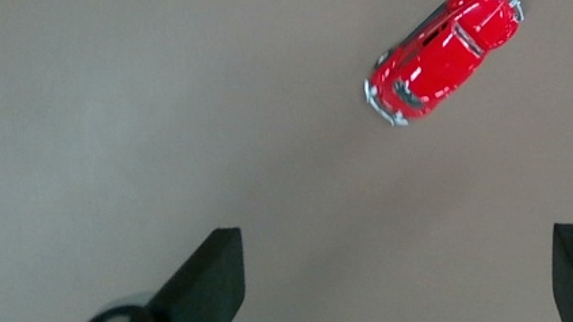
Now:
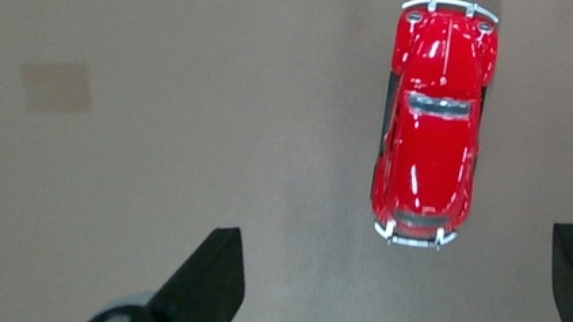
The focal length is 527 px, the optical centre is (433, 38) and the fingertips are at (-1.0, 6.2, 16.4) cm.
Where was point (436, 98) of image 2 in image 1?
[467, 34]
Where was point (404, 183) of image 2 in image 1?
[407, 71]
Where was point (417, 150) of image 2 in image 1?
[431, 58]
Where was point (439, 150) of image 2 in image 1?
[445, 66]
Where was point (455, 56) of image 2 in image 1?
[492, 21]
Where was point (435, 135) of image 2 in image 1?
[449, 56]
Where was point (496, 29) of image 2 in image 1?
[519, 23]
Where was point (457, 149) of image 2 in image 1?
[454, 74]
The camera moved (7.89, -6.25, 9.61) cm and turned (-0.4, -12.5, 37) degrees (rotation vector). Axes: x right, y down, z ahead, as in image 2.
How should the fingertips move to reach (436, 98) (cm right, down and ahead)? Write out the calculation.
Same point in image 1: (467, 34)
Lens distortion: small
Without the rotation = (467, 34) rotated by (0.4, 12.5, -37) degrees = (567, -27)
Shift in x = 567 - 436 = 131 px
Pixels from centre = 567 - 433 = 134 px
Depth = (focal length × move right - pixels from centre × move ahead) / shift = (527 × 7.89 - 134 × 9.61) / 131 = (4158.03 - 1287.74) / 131 = 2870.29 / 131 = 21.9 cm
Right of the camera = (x - centre x) × depth / focal length = (436 - 433) × 21.9 / 527 = 0.1 cm
Down from the camera = (y - centre y) × depth / focal length = (98 - 38) × 21.9 / 527 = 2.5 cm
Offset = (right, down, depth) - fingertips = (0.1, 2.5, 21.9) - (-1.0, 6.2, 16.4) = (1.1, -3.7, 5.5) cm
Between the fingers? no
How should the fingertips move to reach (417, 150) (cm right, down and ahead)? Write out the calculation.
Same point in image 1: (431, 58)
Lens distortion: small
Without the rotation = (431, 58) rotated by (0.4, 12.5, -37) degrees = (551, 16)
Shift in x = 551 - 417 = 134 px
Pixels from centre = 551 - 433 = 118 px
Depth = (focal length × move right - pixels from centre × move ahead) / shift = (527 × 7.89 - 118 × 9.61) / 134 = (4158.03 - 1133.98) / 134 = 3024.05 / 134 = 22.6 cm
Right of the camera = (x - centre x) × depth / focal length = (417 - 433) × 22.6 / 527 = -0.7 cm
Down from the camera = (y - centre y) × depth / focal length = (150 - 38) × 22.6 / 527 = 4.8 cm
Offset = (right, down, depth) - fingertips = (-0.7, 4.8, 22.6) - (-1.0, 6.2, 16.4) = (0.3, -1.4, 6.2) cm
Between the fingers? no
